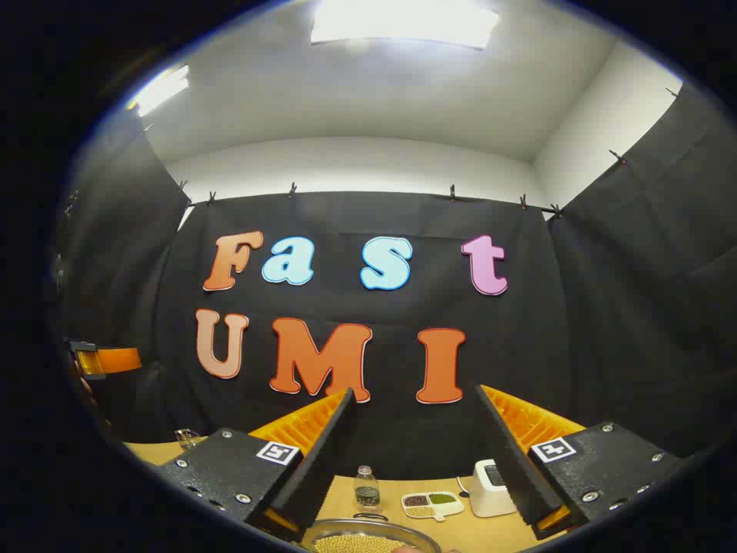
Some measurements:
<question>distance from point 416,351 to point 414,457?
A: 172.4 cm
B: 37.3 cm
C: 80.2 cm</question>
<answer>B</answer>
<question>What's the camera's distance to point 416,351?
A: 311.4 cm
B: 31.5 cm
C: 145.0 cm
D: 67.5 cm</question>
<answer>D</answer>
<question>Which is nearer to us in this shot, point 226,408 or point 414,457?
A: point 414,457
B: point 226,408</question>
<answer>A</answer>
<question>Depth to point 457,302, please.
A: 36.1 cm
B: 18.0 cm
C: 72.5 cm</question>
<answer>C</answer>
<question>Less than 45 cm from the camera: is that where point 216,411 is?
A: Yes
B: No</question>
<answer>B</answer>
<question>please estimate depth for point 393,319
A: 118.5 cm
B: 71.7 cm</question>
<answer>B</answer>
